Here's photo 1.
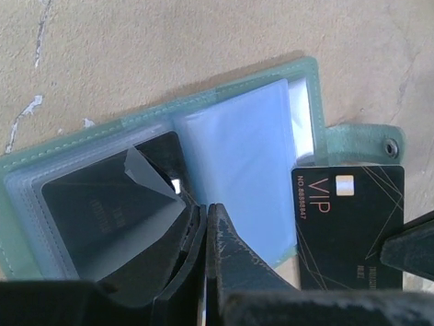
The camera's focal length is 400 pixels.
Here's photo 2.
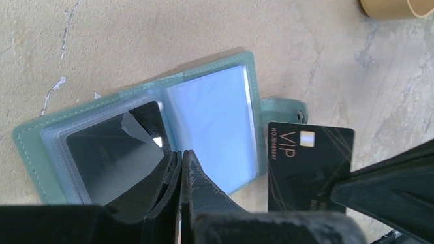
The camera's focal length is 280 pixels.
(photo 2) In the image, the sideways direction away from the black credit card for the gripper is left.
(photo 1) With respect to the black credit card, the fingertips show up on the left side of the frame.
